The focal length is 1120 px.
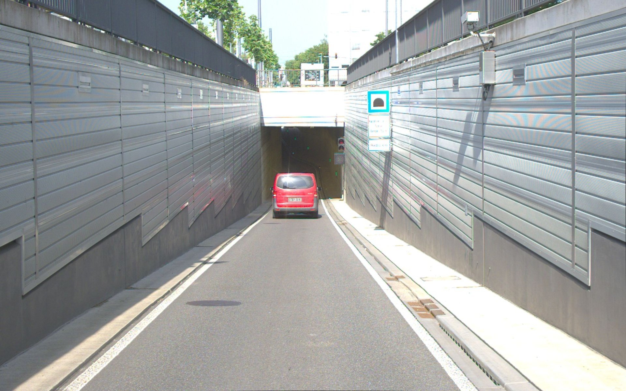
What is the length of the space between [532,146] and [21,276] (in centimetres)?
588

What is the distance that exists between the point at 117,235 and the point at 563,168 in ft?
18.8

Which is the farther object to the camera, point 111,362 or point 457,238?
point 457,238

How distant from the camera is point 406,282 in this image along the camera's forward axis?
16693 millimetres

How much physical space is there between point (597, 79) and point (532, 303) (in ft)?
12.5

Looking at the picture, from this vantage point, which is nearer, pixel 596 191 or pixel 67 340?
pixel 596 191

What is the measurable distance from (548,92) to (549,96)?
4 cm

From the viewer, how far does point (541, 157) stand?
38.7 ft

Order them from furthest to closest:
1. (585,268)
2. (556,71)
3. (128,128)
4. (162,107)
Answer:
(162,107) → (128,128) → (556,71) → (585,268)

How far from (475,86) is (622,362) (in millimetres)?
8129

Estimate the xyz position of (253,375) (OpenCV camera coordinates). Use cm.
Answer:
(-46, 144, 884)

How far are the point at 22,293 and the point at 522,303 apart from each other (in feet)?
20.5

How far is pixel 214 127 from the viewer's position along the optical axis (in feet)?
92.3

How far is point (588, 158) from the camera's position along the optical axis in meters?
9.82

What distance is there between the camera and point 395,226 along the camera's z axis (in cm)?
3295

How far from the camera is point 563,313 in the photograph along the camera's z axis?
10955mm

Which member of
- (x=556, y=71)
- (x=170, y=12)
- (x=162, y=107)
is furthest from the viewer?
(x=170, y=12)

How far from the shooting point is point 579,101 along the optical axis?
1014 centimetres

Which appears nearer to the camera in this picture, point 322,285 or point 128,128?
point 128,128

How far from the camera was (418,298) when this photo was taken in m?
14.6

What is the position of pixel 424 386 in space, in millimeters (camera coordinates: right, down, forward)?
(856, 1462, 8435)

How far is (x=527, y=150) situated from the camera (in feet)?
41.2

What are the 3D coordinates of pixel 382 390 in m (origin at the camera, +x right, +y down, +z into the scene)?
(0.53, 1.46, 8.25)
